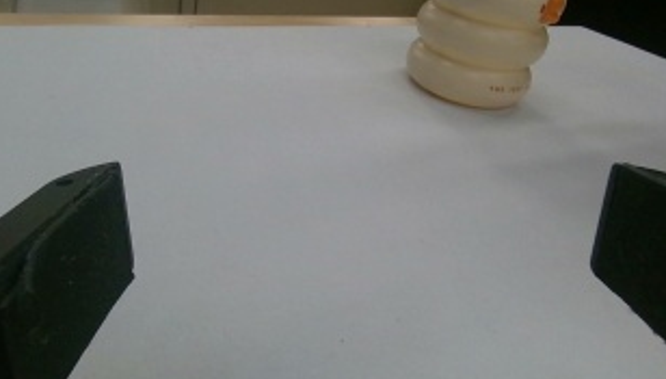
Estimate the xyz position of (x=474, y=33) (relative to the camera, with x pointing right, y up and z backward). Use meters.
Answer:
(0.103, 0.114, -0.342)

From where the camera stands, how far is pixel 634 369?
0.188m

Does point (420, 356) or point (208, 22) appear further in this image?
point (208, 22)

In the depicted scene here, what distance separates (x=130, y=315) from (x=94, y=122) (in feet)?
0.466

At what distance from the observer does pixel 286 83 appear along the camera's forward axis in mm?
351

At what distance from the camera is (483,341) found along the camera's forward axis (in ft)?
0.608

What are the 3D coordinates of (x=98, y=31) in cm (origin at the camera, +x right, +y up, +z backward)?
(-19.3, 13.0, -37.1)

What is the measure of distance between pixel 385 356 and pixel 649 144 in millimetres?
327

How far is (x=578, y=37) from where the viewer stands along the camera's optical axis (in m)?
0.623

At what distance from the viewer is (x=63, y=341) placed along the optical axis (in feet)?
0.223

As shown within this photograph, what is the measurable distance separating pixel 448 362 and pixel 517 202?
130mm

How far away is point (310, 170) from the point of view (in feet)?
0.859

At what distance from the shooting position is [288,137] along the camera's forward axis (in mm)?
285

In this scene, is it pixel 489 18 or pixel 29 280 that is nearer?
pixel 29 280

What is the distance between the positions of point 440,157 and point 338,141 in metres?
0.065

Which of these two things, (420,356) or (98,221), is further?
(420,356)

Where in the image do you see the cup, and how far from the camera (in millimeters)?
[485,31], 341 millimeters

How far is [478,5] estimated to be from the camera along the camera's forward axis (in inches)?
13.02
